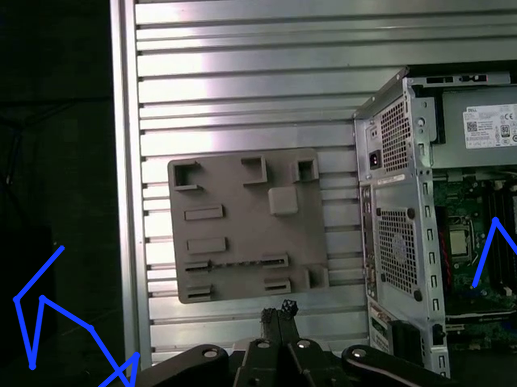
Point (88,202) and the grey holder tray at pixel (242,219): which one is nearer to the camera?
the grey holder tray at pixel (242,219)
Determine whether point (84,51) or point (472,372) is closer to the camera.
point (472,372)
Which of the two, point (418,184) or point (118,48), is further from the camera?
point (118,48)
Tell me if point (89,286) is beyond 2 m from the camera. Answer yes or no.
no
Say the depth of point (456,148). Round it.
0.32 m
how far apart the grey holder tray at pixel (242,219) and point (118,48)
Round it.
0.31 m
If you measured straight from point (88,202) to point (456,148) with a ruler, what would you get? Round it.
1.31 m
